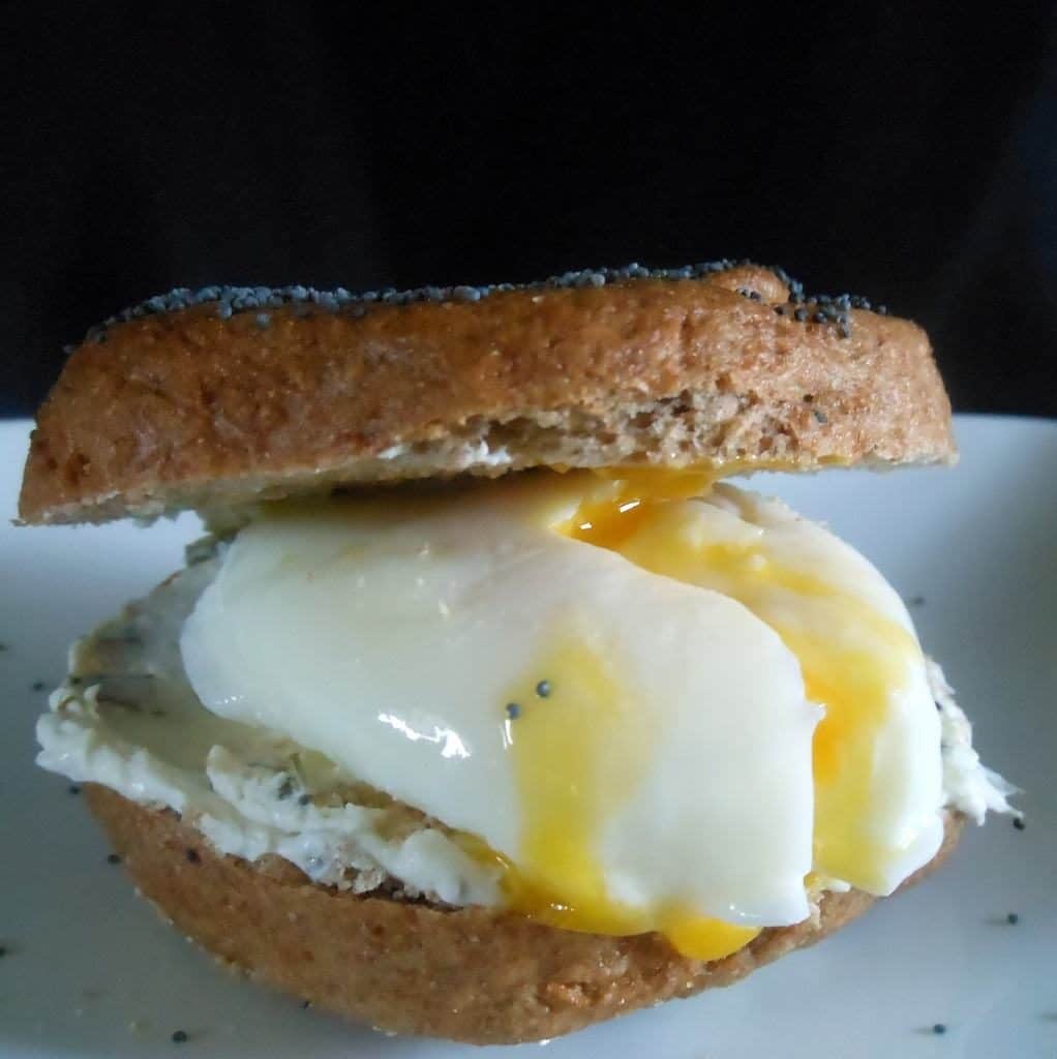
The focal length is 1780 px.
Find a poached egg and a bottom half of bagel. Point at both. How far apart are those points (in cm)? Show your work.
Poached egg: at (595, 690), depth: about 16.5 cm
Bottom half of bagel: at (422, 942), depth: about 17.3 cm
Gap in the image plane: about 3.0 cm
Depth gap = 17.3 - 16.5 = 0.8 cm
Straight-line distance = sqrt(gap in the image plane^2 + depth gap^2) = sqrt(3.0^2 + 0.8^2) = 3.1 cm
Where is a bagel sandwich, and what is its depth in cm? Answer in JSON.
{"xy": [501, 640], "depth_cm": 16.9}
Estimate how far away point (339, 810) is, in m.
0.175
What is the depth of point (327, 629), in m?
0.176
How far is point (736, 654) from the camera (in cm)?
16.8
